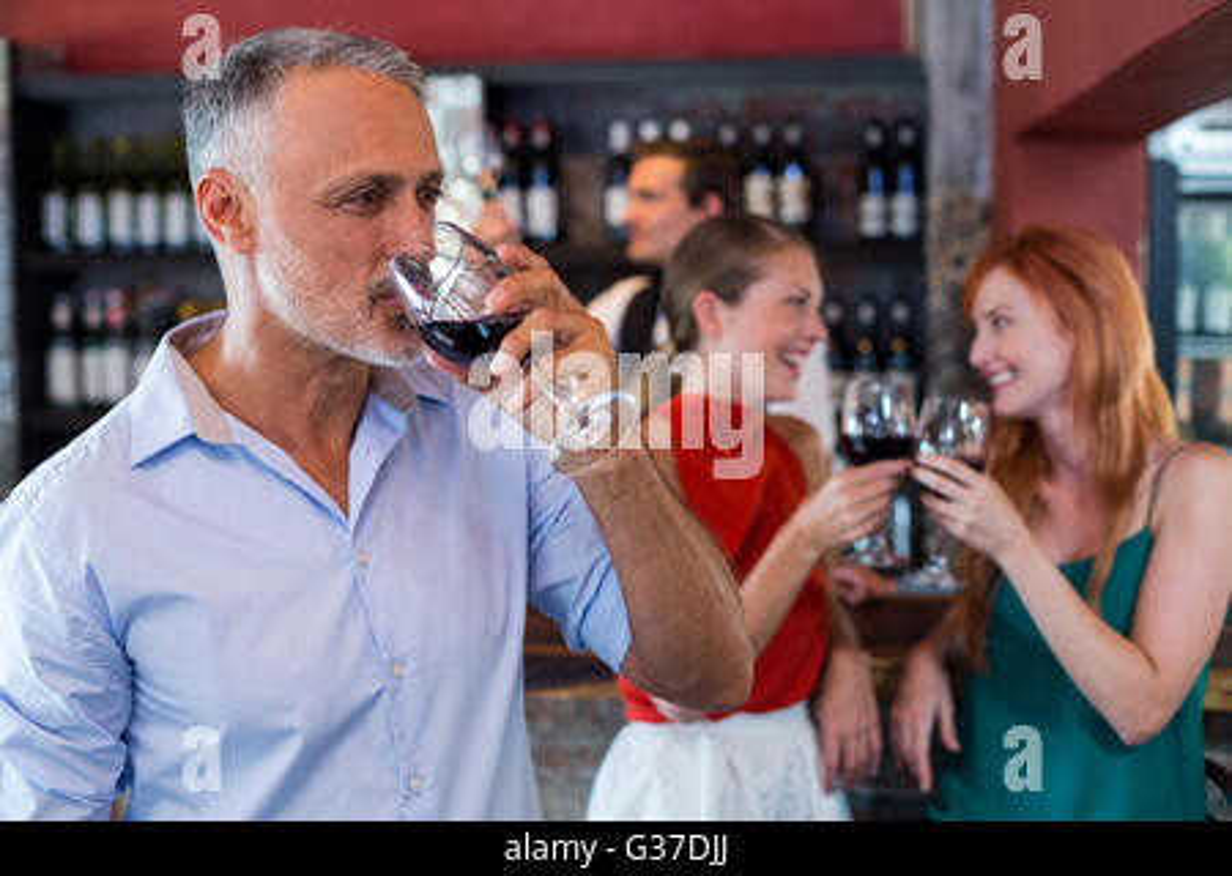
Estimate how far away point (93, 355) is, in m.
3.77
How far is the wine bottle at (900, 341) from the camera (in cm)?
355.3
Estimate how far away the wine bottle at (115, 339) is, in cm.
375.6
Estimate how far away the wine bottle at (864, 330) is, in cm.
357.2
